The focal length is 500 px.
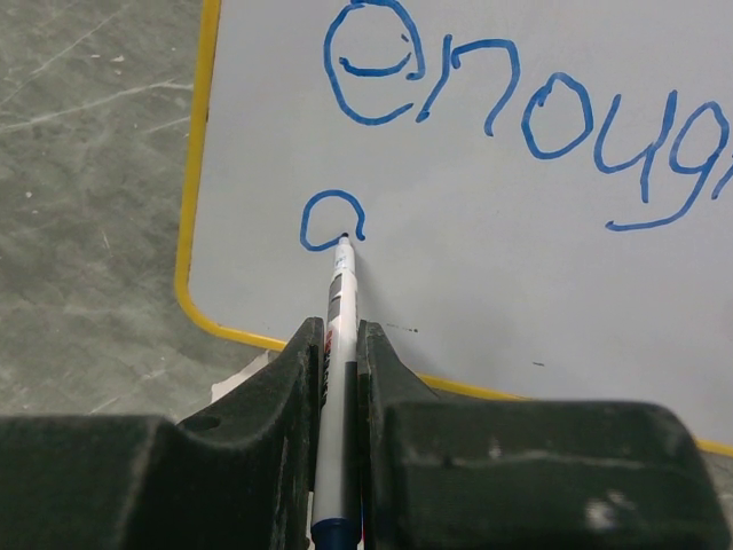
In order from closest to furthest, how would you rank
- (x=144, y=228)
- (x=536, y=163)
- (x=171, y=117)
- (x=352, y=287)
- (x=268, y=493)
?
(x=268, y=493), (x=352, y=287), (x=536, y=163), (x=144, y=228), (x=171, y=117)

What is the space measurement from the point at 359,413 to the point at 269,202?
0.12 metres

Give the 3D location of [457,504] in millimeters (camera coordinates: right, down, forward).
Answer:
(6, 15, 31)

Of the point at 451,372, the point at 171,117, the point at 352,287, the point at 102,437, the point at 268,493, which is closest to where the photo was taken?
the point at 102,437

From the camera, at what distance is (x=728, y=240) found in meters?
0.20

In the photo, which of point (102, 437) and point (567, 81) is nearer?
point (102, 437)

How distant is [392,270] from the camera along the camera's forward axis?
0.22m

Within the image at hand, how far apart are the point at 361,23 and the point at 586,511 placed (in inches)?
6.81

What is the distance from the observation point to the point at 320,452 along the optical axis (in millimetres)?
106

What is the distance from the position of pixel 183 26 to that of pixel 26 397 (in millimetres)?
240

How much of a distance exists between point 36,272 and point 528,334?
24.4cm

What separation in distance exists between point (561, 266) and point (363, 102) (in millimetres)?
109

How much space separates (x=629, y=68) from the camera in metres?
0.17

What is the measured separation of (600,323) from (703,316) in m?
0.05

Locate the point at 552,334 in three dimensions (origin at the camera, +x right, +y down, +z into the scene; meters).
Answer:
(0.086, 0.027, 0.231)

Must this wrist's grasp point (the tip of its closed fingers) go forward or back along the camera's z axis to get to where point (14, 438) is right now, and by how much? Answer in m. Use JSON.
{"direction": "back", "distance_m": 0.115}

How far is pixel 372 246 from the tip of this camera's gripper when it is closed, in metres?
0.07

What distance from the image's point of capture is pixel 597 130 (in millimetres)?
185

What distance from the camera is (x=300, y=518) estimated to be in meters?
0.09

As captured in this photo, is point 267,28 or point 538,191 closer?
point 267,28

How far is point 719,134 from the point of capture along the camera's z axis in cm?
18.4

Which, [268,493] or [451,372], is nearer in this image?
[268,493]

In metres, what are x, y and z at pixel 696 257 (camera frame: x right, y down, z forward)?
(0.140, -0.008, 0.209)

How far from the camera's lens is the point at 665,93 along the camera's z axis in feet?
0.58

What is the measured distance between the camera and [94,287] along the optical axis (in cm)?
25.1

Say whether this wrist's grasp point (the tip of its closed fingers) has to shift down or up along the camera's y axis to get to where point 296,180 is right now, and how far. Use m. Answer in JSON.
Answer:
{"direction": "up", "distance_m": 0.056}

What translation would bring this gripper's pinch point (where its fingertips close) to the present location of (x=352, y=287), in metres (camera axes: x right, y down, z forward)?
(0.001, -0.014, 0.021)
